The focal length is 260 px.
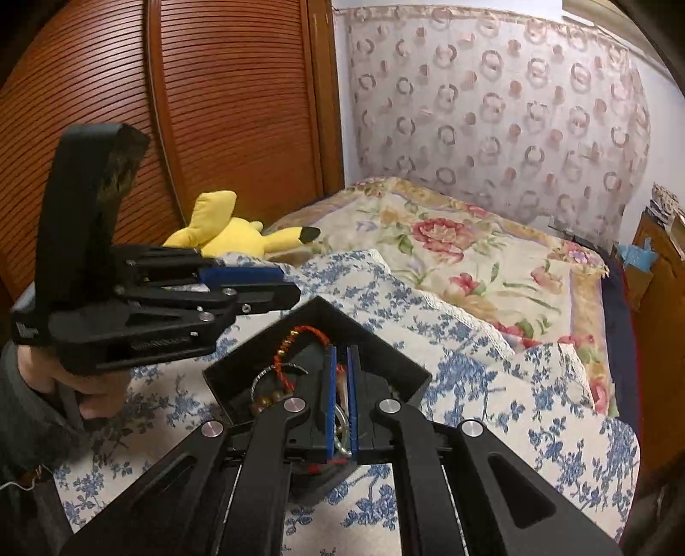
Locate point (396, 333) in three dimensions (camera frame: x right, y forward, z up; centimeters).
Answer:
(5.8, 27.4, -4.7)

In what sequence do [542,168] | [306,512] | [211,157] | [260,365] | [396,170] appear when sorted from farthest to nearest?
[396,170], [542,168], [211,157], [260,365], [306,512]

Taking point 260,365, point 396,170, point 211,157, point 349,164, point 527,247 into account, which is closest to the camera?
point 260,365

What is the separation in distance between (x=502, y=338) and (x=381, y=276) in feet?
1.12

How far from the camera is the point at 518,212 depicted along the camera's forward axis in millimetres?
1528

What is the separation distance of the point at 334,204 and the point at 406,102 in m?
1.20

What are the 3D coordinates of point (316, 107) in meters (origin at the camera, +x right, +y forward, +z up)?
(-0.117, 1.012, 0.845)

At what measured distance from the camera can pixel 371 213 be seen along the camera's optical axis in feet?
3.52

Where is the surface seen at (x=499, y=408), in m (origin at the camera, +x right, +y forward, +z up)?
(0.145, 0.192, -0.110)

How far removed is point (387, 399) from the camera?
0.08 meters

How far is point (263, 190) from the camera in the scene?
1.00 meters

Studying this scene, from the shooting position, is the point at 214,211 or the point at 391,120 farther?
the point at 391,120

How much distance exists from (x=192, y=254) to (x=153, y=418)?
191 mm

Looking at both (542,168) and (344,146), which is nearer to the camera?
(542,168)

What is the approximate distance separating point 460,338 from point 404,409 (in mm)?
552

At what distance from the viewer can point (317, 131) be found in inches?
43.25

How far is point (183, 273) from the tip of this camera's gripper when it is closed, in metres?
0.12

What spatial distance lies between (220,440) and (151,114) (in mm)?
928

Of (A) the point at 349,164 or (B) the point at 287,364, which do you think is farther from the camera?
(A) the point at 349,164

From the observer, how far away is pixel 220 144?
2.475 ft

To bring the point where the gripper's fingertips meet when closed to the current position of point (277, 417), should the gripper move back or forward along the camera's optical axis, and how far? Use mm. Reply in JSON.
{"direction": "back", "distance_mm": 57}

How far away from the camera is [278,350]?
23.7 cm

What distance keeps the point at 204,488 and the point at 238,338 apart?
257mm

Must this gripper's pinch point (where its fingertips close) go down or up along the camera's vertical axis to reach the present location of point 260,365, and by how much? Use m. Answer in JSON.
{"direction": "down", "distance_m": 0.035}

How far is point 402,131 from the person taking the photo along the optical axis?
1.71 m

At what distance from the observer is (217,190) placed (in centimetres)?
82.6

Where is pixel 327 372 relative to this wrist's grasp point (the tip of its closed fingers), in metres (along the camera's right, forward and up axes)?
(-0.007, -0.030, 0.004)
